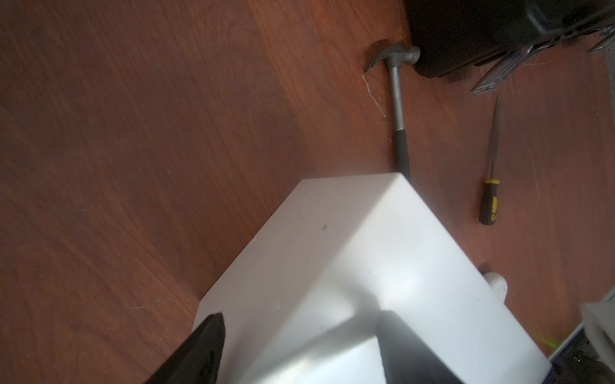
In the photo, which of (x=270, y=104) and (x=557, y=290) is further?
(x=557, y=290)

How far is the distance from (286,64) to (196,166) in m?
0.133

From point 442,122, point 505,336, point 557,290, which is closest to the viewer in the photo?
point 505,336

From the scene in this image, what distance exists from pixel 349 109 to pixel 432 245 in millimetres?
179

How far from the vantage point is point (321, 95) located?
0.235 metres

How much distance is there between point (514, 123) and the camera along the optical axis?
32.8 cm

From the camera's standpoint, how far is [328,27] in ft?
0.761

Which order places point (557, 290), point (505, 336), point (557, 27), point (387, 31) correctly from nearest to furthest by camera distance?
point (505, 336) → point (557, 27) → point (387, 31) → point (557, 290)

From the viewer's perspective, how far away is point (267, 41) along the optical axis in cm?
21.5

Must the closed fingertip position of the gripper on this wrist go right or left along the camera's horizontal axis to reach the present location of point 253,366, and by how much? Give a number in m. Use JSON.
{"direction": "left", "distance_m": 0.020}

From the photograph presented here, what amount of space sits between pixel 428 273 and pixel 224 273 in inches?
6.97

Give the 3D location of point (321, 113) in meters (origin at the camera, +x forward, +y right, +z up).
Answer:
(0.236, 0.020, 0.084)

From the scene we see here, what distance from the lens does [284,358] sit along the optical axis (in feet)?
0.306

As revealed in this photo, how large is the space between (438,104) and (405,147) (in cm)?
8.0

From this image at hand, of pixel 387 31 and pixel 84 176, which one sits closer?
pixel 84 176

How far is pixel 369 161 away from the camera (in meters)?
0.259

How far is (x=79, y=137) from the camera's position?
17.4 cm

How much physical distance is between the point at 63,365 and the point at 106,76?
0.230 meters

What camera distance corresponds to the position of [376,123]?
25.8cm

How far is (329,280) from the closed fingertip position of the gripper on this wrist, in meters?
0.018

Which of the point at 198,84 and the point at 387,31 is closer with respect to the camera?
the point at 198,84

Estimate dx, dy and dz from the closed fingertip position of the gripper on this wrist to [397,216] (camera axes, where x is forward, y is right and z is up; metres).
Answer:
(0.009, 0.046, 0.040)

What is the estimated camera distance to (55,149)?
170 millimetres

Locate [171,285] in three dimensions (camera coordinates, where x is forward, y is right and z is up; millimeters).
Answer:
(200, -123, -79)

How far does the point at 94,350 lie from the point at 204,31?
28.2cm

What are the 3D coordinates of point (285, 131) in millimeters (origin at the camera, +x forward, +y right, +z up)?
(225, -19, 62)

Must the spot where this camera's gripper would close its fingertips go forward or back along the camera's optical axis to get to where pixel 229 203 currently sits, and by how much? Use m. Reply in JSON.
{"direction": "forward", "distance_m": 0.116}
